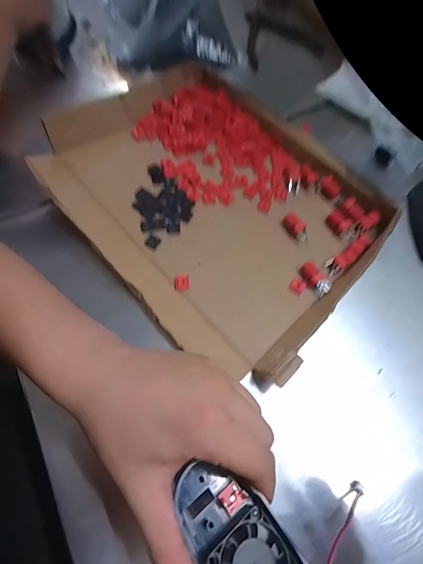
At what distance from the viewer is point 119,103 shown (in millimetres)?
327

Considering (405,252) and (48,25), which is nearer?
(405,252)

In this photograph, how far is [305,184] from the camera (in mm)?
331

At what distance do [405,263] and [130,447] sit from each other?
332 millimetres

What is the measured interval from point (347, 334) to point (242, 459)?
235 mm

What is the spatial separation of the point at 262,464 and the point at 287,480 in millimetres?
219

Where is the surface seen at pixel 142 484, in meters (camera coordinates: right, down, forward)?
(-0.037, 0.107, 0.153)

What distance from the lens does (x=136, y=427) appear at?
6.32 inches

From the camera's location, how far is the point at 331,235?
0.32 m

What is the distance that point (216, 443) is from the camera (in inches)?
6.21

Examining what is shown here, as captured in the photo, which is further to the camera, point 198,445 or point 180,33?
point 180,33

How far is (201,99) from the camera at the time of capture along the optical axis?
0.37 metres

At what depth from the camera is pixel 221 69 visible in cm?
41.9

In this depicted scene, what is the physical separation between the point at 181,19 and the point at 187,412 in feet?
1.65

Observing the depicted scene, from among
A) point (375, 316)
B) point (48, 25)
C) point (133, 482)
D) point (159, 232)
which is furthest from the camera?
point (48, 25)

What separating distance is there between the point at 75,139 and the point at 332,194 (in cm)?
29.4

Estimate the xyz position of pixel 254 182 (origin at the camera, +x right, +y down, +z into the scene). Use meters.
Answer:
(0.051, -0.116, 0.336)

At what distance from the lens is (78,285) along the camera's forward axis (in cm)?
40.1

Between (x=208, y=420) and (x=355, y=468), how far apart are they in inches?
10.35

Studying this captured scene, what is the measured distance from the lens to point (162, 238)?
0.29m

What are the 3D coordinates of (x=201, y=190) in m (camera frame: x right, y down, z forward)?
(-0.011, -0.103, 0.327)

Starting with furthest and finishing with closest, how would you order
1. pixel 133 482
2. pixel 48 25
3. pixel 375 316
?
pixel 48 25 → pixel 375 316 → pixel 133 482

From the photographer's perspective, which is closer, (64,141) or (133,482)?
(133,482)
